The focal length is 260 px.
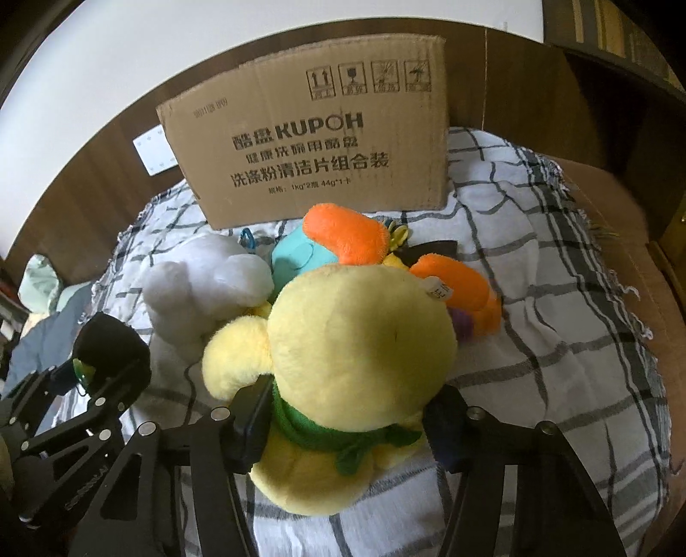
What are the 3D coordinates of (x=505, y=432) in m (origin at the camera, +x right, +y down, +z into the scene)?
(0.048, 0.042, 0.061)

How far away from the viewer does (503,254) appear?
17.1 cm

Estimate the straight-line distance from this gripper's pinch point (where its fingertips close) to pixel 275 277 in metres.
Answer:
0.068

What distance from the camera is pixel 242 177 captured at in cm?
19.9

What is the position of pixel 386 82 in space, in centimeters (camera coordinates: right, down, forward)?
(2.7, -13.9, 13.2)

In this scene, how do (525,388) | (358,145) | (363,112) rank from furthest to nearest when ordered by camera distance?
1. (358,145)
2. (363,112)
3. (525,388)

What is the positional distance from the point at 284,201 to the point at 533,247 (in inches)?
8.24

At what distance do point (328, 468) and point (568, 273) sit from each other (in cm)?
22.1

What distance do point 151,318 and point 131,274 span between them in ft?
0.530

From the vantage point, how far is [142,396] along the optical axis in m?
0.152

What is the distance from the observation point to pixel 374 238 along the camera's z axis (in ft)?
0.344

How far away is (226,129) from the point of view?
0.161 m

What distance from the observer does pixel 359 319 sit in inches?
2.67

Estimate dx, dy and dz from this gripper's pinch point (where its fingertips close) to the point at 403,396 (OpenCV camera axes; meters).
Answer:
(0.015, -0.007, -0.058)

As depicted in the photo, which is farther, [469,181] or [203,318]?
[469,181]

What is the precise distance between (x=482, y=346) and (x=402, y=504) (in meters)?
0.098

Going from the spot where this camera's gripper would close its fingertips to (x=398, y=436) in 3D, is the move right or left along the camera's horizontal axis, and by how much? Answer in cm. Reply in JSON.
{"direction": "right", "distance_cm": 1.8}

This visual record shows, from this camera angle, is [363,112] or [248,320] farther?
[363,112]

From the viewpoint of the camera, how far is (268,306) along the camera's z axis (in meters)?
0.139

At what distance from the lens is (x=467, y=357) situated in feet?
0.453

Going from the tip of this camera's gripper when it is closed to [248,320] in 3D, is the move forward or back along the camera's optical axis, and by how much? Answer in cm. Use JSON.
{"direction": "back", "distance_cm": 2.8}

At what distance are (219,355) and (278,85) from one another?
173 millimetres

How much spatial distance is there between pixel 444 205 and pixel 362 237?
0.479ft

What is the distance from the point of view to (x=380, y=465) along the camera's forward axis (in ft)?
0.314

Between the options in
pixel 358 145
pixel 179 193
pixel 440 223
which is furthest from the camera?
pixel 179 193

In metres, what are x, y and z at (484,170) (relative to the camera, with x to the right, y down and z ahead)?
(0.155, -0.139, 0.245)

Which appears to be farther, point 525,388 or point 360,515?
point 525,388
